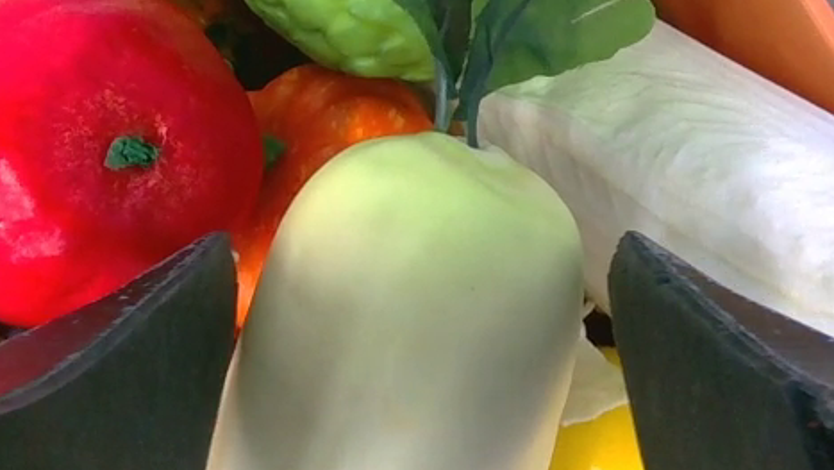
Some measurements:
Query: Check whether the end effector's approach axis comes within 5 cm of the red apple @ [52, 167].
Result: no
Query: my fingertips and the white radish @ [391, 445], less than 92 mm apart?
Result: yes
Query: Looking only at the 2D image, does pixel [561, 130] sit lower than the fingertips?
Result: no
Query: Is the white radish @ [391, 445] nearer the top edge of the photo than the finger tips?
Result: no
